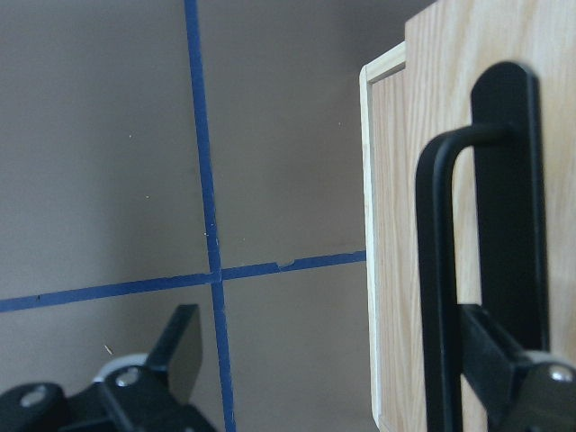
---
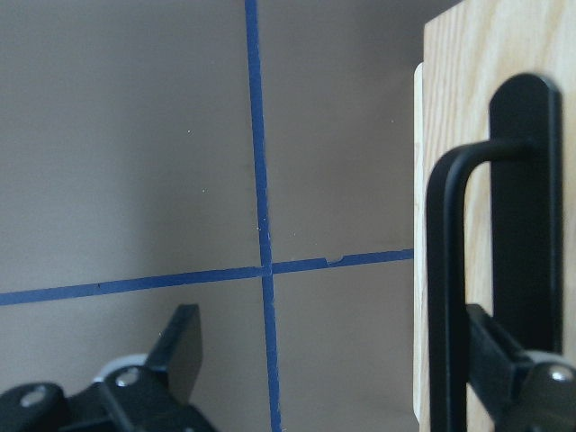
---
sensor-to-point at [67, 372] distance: 35.0 centimetres
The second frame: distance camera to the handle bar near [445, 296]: 13.7 centimetres
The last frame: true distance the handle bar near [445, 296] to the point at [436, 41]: 19.1 centimetres
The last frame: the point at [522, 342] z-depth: 16.7 centimetres
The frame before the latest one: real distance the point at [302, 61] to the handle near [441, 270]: 27.1 centimetres
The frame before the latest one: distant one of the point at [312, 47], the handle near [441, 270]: the point at [312, 47]
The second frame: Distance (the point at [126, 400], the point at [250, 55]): 30.3 centimetres
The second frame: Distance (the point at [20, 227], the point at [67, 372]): 12.6 centimetres
